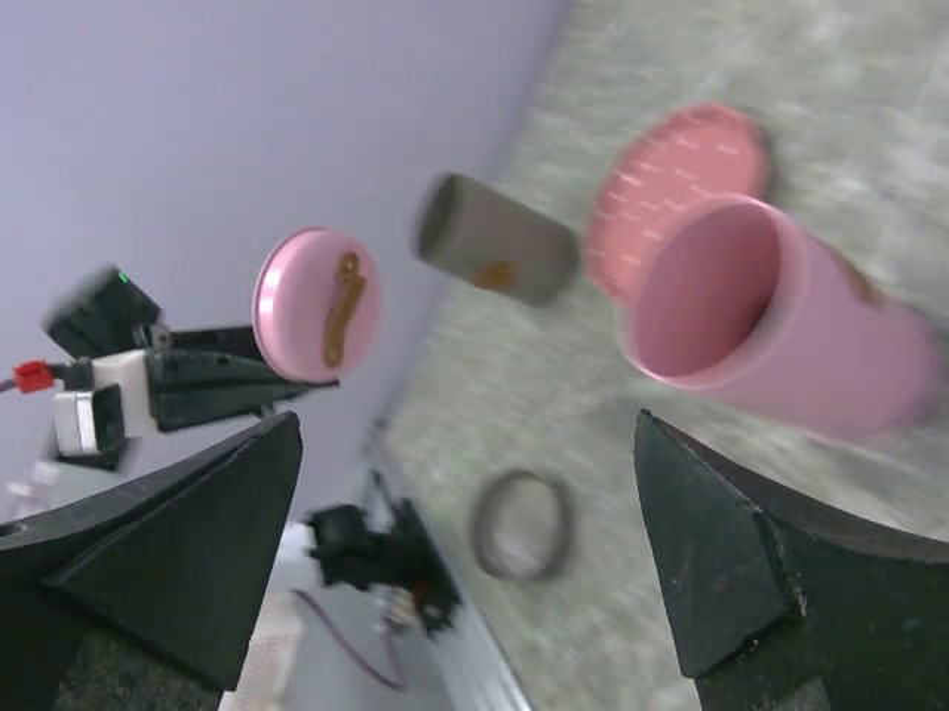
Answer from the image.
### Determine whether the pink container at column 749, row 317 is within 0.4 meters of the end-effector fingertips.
Yes

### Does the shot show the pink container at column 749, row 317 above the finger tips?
Yes

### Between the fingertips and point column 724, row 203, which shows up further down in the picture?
The fingertips

